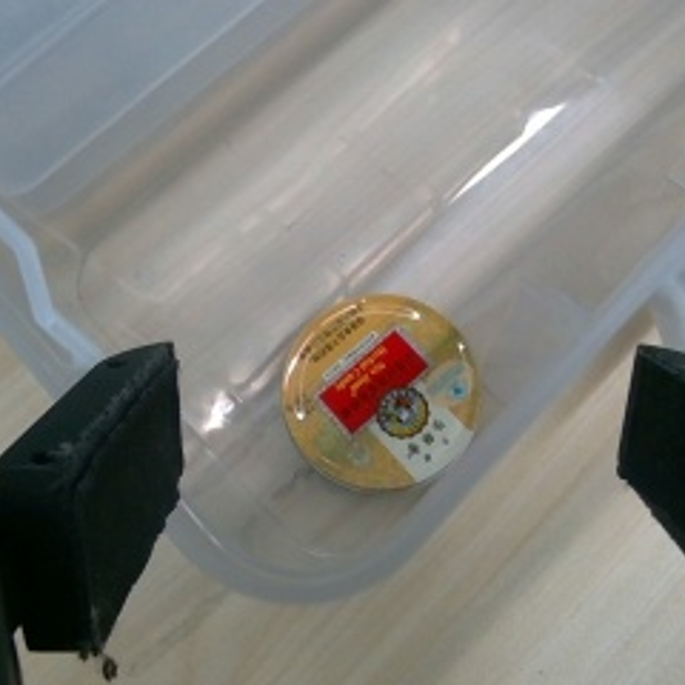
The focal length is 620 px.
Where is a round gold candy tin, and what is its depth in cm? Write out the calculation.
Pixel: (381, 383)
Edge pixels: (287, 414), (473, 372)
Span in the image = sqrt((473 - 287)**2 + (414 - 372)**2) = 191 px
Real span ~ 6.8 cm
Depth = focal length * real span / span in the image = 620 * 6.8 / 191 = 22.1 cm
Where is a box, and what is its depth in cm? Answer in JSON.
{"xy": [178, 169], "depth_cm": 27.9}
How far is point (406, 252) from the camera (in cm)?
26.0
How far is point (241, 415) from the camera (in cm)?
24.3
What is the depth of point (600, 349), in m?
0.242
